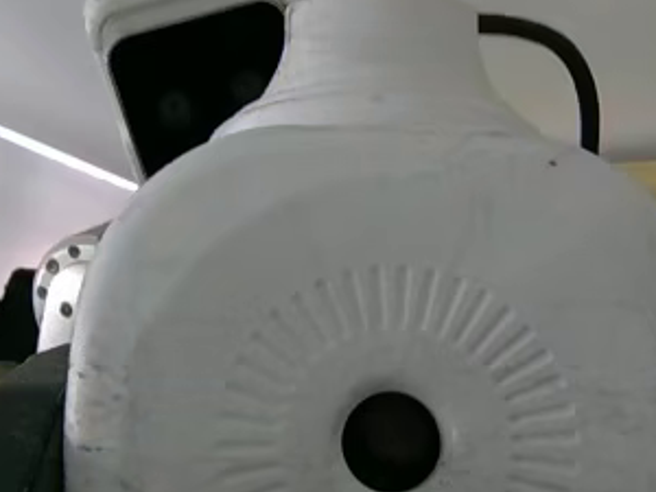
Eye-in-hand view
The depth of the mosquito repellent heater located at (392, 455) is 3 inches.
Relative to the camera, the surface at (381, 300) sits at a depth of 3 inches.
From the lens, the surface at (361, 156) is about 3 inches away.
Between the surface at (243, 16) and the surface at (405, 289), the nearer to the camera turns out to be the surface at (405, 289).
Between the surface at (237, 5) and the surface at (418, 331), the one more in the foreground is the surface at (418, 331).
